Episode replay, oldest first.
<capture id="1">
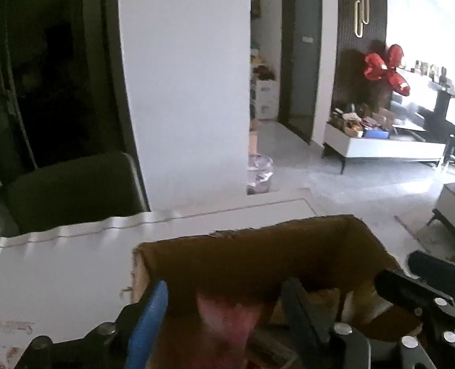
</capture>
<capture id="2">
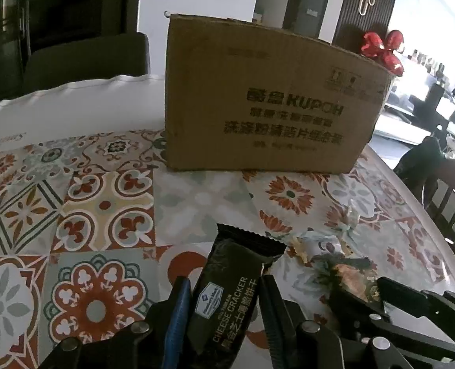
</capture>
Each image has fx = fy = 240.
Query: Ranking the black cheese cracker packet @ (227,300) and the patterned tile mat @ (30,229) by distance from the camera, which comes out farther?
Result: The patterned tile mat is farther.
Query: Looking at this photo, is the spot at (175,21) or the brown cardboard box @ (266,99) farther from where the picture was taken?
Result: The brown cardboard box @ (266,99) is further.
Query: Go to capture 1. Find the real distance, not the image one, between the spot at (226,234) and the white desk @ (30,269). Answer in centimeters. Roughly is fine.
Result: Roughly 43 cm in a straight line.
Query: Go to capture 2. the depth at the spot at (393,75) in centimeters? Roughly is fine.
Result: 19 cm, roughly.
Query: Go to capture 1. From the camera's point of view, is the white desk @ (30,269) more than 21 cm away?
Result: yes
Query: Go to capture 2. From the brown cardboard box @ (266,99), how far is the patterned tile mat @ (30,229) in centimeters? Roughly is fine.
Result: It's about 24 cm.
